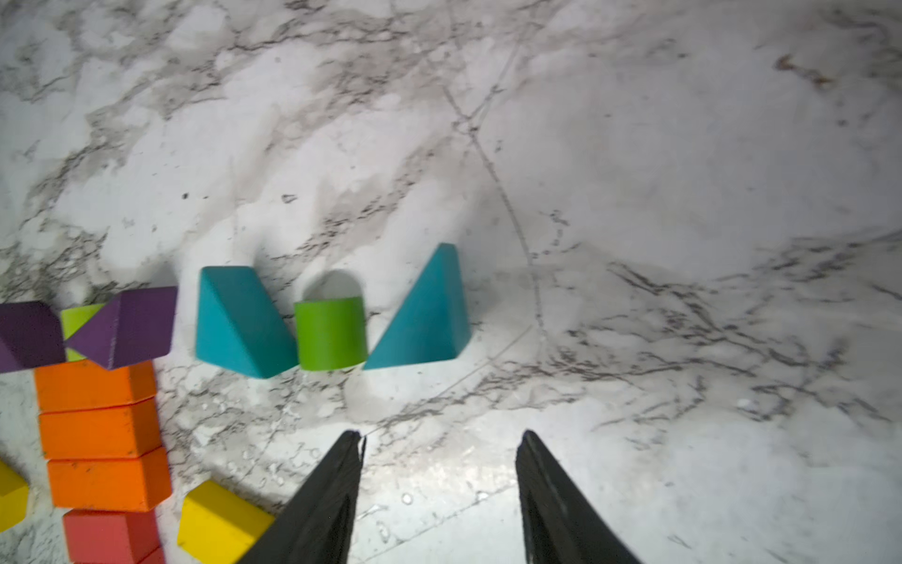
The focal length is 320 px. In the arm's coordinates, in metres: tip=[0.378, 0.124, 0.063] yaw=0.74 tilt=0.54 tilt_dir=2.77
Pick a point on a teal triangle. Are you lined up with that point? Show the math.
Teal triangle: at (427, 333)
Going straight down, the gripper lands at: (471, 396)
Offset right in the picture ≈ -0.013 m
Offset up in the picture ≈ 0.028 m
Picture right, in the arm's axes = (cos(yaw), sin(yaw)) = (cos(0.74), sin(0.74)) = (0.738, 0.674)
Picture up, in the arm's axes = (-sin(yaw), cos(yaw)) = (-0.674, 0.738)
Move = offset right * picture right + offset up * picture up = -0.013 * (0.738, 0.674) + 0.028 * (-0.674, 0.738) = (-0.028, 0.012) m
Goal = tip + move = (0.378, 0.124) + (-0.028, 0.012) = (0.350, 0.136) m
Length of the move = sqrt((-0.028)^2 + 0.012^2) = 0.030 m
Lined up (within 0.02 m)? 0.030 >= 0.02, so no
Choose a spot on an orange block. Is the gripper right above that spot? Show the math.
Orange block: at (129, 484)
Going straight down, the gripper lands at: (471, 396)
Offset right in the picture ≈ -0.202 m
Offset up in the picture ≈ -0.065 m
Picture right, in the arm's axes = (cos(yaw), sin(yaw)) = (cos(0.74), sin(0.74)) = (0.738, 0.674)
Picture up, in the arm's axes = (-sin(yaw), cos(yaw)) = (-0.674, 0.738)
Move = offset right * picture right + offset up * picture up = -0.202 * (0.738, 0.674) + (-0.065) * (-0.674, 0.738) = (-0.105, -0.184) m
Goal = tip + move = (0.378, 0.124) + (-0.105, -0.184) = (0.273, -0.060) m
Length of the move = sqrt((-0.105)^2 + (-0.184)^2) = 0.212 m
Lined up (within 0.02 m)? 0.212 >= 0.02, so no
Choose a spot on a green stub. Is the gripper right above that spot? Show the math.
Green stub: at (330, 320)
Going straight down, the gripper lands at: (471, 396)
Offset right in the picture ≈ -0.064 m
Offset up in the picture ≈ 0.031 m
Picture right, in the arm's axes = (cos(yaw), sin(yaw)) = (cos(0.74), sin(0.74)) = (0.738, 0.674)
Picture up, in the arm's axes = (-sin(yaw), cos(yaw)) = (-0.674, 0.738)
Move = offset right * picture right + offset up * picture up = -0.064 * (0.738, 0.674) + 0.031 * (-0.674, 0.738) = (-0.068, -0.020) m
Goal = tip + move = (0.378, 0.124) + (-0.068, -0.020) = (0.310, 0.104) m
Length of the move = sqrt((-0.068)^2 + (-0.020)^2) = 0.071 m
Lined up (within 0.02 m)? 0.071 >= 0.02, so no
